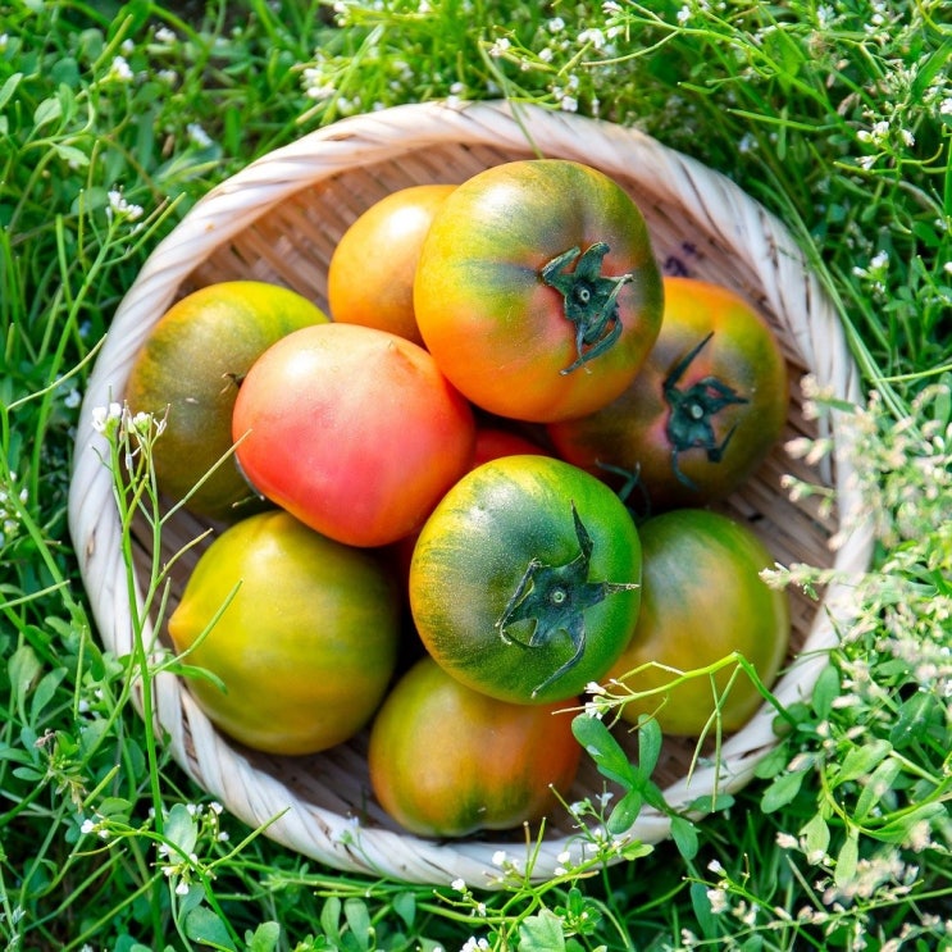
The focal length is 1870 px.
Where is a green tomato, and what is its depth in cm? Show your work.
Position in the image: (527, 578)
Edge pixels: (509, 698), (545, 458)
Apparent size = sqrt((545 - 509)**2 + (698 - 458)**2) = 243 px
Real size ~ 6.7 cm
Depth = focal length * real size / apparent size = 1870 * 6.7 / 243 = 51.6 cm
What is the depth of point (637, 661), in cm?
55.2
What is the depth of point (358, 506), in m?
0.54
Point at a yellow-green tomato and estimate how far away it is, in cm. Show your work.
Position in the image: (288, 634)
Edge pixels: (245, 519), (327, 747)
Apparent size = sqrt((327 - 245)**2 + (747 - 519)**2) = 242 px
Real size ~ 7.2 cm
Depth = focal length * real size / apparent size = 1870 * 7.2 / 242 = 55.6 cm
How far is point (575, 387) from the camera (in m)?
0.54
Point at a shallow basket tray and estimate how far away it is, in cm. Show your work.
Position in the image: (294, 256)
Edge pixels: (281, 839), (601, 128)
Apparent size = sqrt((601 - 281)**2 + (839 - 128)**2) = 780 px
Real size ~ 24.7 cm
Depth = focal length * real size / apparent size = 1870 * 24.7 / 780 = 59.2 cm
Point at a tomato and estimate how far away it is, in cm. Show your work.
Position in the image: (540, 290)
Edge pixels: (529, 162), (547, 420)
Apparent size = sqrt((547 - 529)**2 + (420 - 162)**2) = 259 px
Real size ~ 7.3 cm
Depth = focal length * real size / apparent size = 1870 * 7.3 / 259 = 52.7 cm
